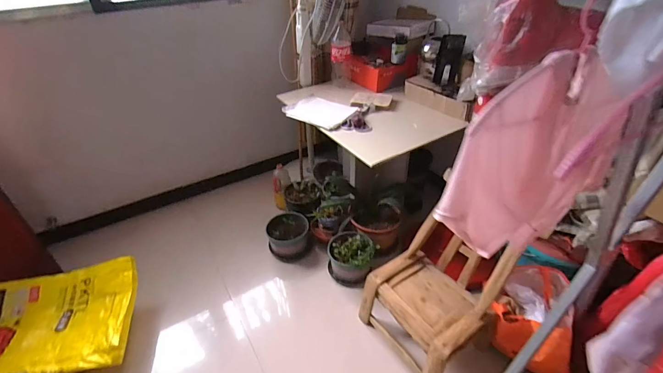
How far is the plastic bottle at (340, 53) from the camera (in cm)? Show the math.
Opposite edges: (340, 21), (340, 78)
Actual span: about 28.7 cm
Span in pixels = 78 - 21 = 57 px
Focal length: about 340 px
Depth = focal length * actual span / span in pixels = 340 * 28.7 / 57 = 171.2 cm
